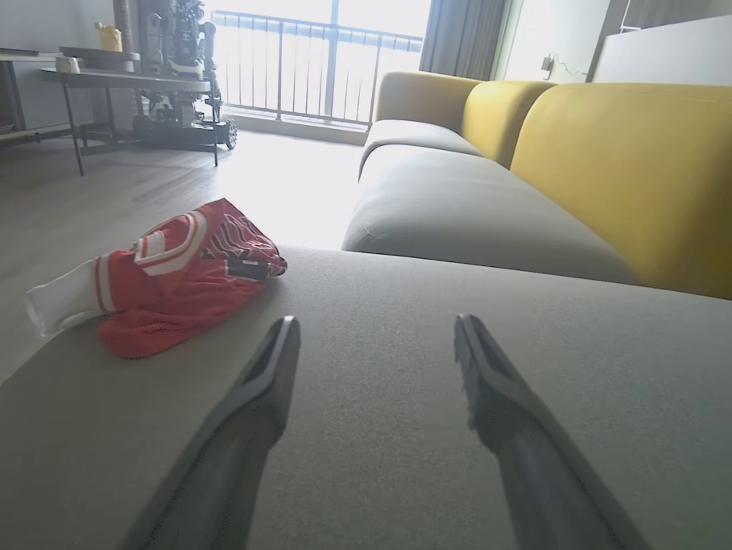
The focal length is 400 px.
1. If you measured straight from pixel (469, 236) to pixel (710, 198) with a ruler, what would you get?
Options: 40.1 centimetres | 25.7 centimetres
40.1 centimetres
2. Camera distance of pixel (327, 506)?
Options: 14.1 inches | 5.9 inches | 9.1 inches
9.1 inches
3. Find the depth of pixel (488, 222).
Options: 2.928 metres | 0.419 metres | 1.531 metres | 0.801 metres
0.801 metres
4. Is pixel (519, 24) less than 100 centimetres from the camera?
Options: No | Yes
No
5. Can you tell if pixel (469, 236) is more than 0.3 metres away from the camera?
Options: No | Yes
Yes
